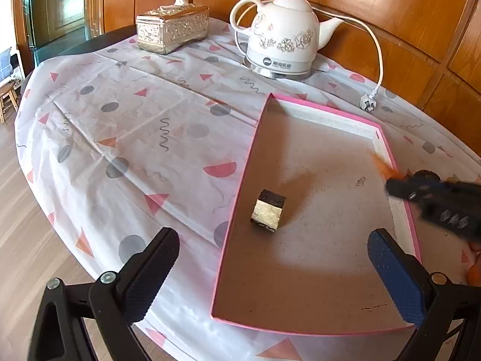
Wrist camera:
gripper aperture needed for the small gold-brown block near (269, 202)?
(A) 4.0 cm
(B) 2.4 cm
(B)

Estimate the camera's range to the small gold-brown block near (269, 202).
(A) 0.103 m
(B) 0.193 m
(B)

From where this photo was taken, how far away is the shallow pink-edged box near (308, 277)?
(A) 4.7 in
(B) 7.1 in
(B)

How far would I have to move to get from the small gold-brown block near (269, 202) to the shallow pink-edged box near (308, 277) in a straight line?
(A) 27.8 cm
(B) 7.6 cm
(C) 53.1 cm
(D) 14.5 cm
(B)

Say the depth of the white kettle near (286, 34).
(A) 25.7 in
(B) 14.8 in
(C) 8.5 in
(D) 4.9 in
(B)

